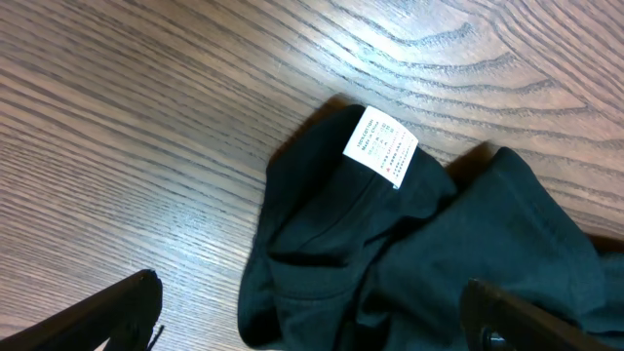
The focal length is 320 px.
What's the distance to the white label near [381, 146] from the camera position? A rough figure will do.

7 inches

If I'm looking through this camera, how far away is the bunched black fabric near [409, 254]? A rough figure will do.

8 inches

How far is the point at [496, 97] from where the picture was taken? A rough figure will do.

7 inches

How far is the point at [154, 229] from me, looking through this camera? A rough figure will do.

8 inches

